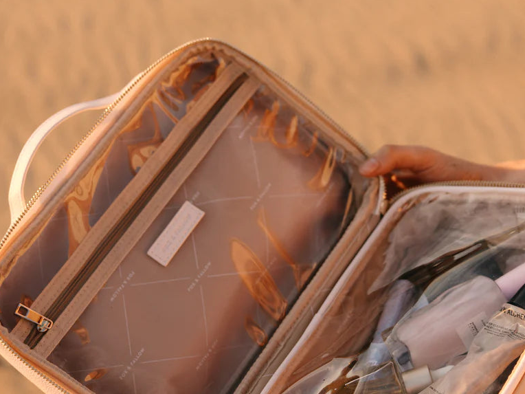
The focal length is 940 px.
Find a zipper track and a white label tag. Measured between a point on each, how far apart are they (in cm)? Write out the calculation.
Zipper track: pixel (132, 213), depth ~ 65.1 cm
White label tag: pixel (175, 233), depth ~ 65.8 cm
Offset across the image ~ 3.2 cm
Depth offset = 65.8 - 65.1 = 0.7 cm
Distance = sqrt(offset across the image**2 + depth offset**2) = sqrt(3.2**2 + 0.7**2) = 3.3 cm
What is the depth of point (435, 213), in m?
0.70
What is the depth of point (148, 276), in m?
0.65
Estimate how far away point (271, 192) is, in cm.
70.3
